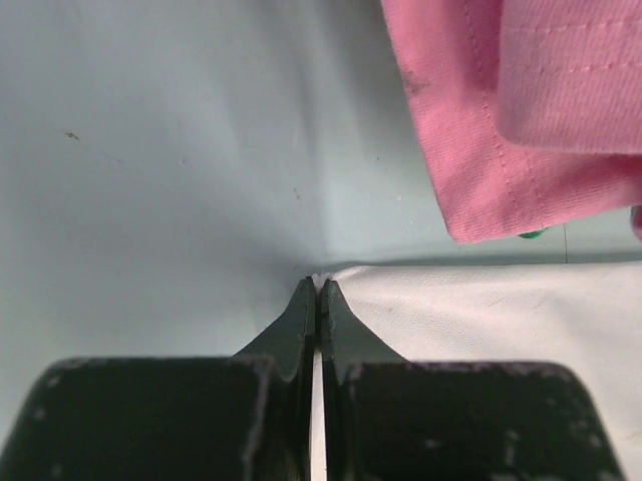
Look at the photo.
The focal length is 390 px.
[request] ok so the point at <512, 197> and the folded pink t-shirt located at <522, 111>, which one is further away from the camera in this shot
[reply] the point at <512, 197>
[request] Which lies at the greater depth: the point at <490, 350> or the point at <19, 163>?
[reply] the point at <490, 350>
[request] From this vantage point, how far off is the point at <56, 45> (inches)?
[reply] about 4.4 inches
[request] How far does the camera sit from the point at <244, 181> (inches)?
[reply] about 5.3 inches
